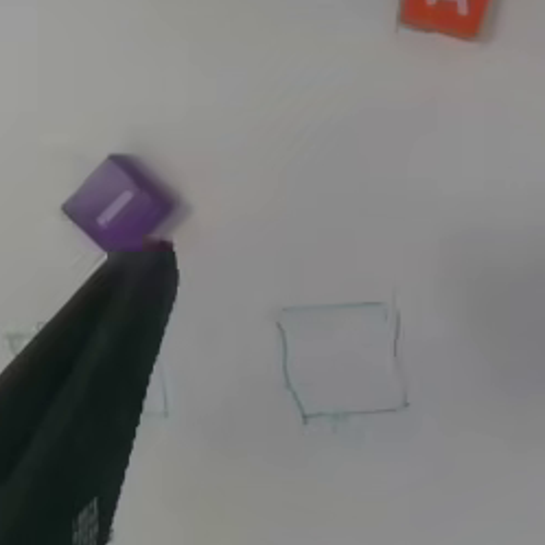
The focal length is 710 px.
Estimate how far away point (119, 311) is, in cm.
10.2
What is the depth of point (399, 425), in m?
0.308
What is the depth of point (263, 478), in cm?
31.1
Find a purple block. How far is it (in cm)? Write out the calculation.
Location: (121, 204)
Endpoints: (90, 237), (149, 178)
Span in the image = sqrt((149 - 90)**2 + (237 - 178)**2) = 83 px
True span ~ 3.2 cm
Distance = focal length * true span / span in the image = 710 * 3.2 / 83 = 27.4 cm
